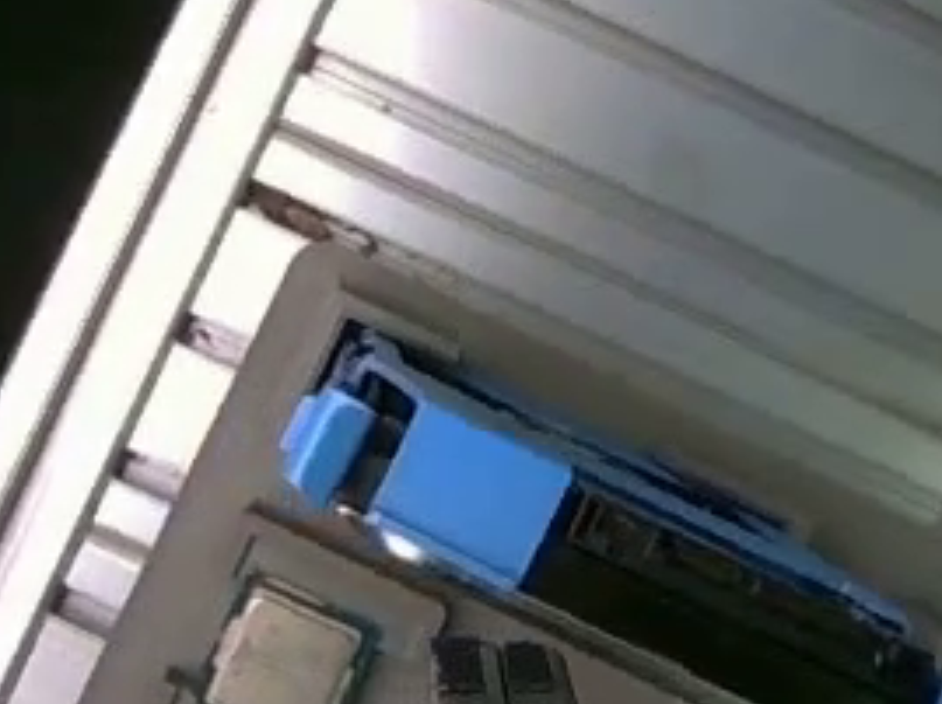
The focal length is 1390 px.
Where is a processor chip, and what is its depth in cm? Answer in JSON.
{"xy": [281, 663], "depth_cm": 34.8}
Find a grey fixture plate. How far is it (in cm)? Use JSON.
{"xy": [141, 614], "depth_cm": 35.9}
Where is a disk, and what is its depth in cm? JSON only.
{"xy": [684, 544], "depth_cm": 22.0}
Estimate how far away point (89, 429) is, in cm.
36.9
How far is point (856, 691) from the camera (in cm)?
21.7
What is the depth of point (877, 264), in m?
0.38
